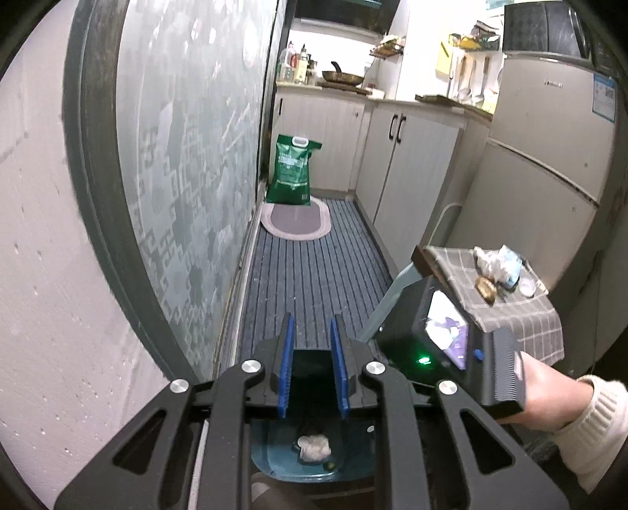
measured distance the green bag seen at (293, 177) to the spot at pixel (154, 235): 1.234 m
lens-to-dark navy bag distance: Not in frame
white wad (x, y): (314, 448)
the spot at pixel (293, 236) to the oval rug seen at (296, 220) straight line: 0.166 m
